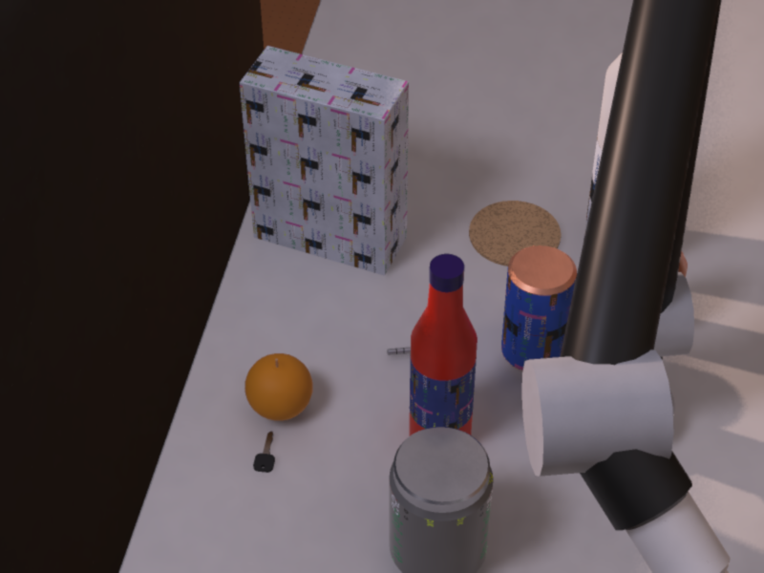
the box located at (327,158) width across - 0.17 m.
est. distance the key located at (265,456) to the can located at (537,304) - 0.30 m.
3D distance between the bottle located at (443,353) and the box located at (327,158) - 0.28 m.
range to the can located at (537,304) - 1.39 m.
